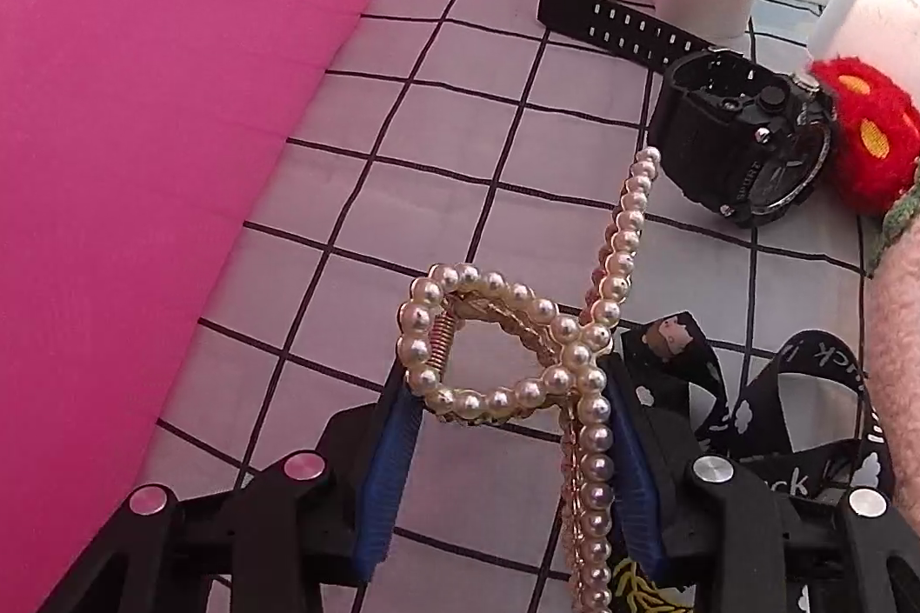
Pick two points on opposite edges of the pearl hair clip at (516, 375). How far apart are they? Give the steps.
True span ≈ 4.0 cm
Endpoints: (402, 364), (605, 385)
Span in pixels = √((605 − 402)² + (385 − 364)²) = 204 px
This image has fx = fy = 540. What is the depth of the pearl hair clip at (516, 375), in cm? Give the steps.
Depth = focal length × true span / span in pixels = 540 × 4.0 / 204 = 10.6 cm
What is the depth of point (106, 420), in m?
0.11
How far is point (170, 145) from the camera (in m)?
0.12
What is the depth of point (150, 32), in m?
0.10
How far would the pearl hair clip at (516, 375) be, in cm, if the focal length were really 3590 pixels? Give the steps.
Depth = focal length × true span / span in pixels = 3590 × 4.0 / 204 = 70.4 cm
